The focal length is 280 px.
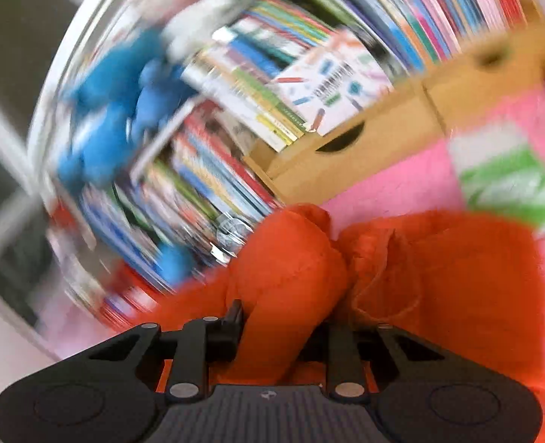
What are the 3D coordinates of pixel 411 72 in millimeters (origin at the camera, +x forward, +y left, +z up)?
(292, -175, 192)

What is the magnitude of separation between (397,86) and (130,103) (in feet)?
1.361

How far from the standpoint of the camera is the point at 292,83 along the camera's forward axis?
1.031 ft

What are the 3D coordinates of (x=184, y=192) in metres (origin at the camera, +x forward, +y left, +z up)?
(0.488, 0.158, 0.053)

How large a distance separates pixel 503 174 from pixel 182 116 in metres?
0.408

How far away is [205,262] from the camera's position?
52.5 cm

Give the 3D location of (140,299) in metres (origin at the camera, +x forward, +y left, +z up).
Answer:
(0.604, 0.315, -0.181)

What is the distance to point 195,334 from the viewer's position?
80mm

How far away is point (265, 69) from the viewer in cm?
37.2

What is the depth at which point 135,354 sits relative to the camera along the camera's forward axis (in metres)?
0.066

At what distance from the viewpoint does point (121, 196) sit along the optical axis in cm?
49.1

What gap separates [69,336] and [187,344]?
34.12 inches

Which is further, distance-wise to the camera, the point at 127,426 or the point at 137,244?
the point at 137,244

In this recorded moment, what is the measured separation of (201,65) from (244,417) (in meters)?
0.451

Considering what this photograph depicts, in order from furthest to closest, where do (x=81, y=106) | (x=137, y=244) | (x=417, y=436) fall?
(x=137, y=244), (x=81, y=106), (x=417, y=436)

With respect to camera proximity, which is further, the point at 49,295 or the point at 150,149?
the point at 49,295

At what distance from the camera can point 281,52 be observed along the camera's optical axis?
35.5 centimetres

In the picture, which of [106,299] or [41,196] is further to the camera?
[41,196]

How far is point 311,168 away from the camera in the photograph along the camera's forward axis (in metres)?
0.374

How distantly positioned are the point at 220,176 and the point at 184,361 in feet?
1.357

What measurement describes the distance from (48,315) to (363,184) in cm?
90.4

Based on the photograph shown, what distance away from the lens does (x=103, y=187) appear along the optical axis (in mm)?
489

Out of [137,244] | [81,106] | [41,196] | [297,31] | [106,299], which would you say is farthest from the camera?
[41,196]
